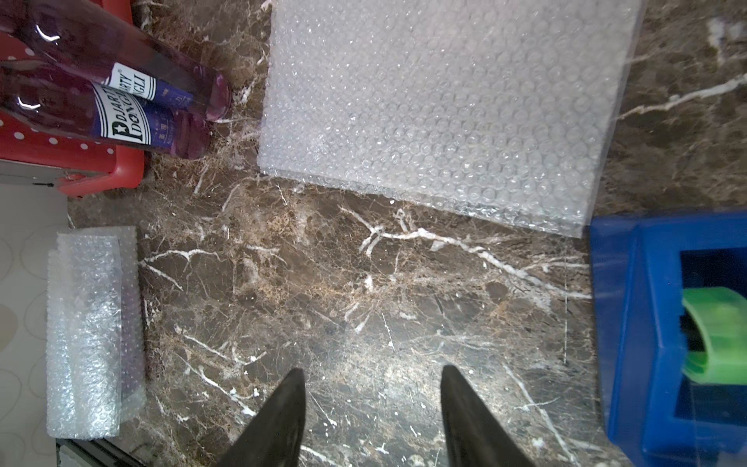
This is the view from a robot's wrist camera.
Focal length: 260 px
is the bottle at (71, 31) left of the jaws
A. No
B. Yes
B

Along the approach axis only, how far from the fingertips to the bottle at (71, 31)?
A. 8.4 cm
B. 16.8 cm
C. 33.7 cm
B

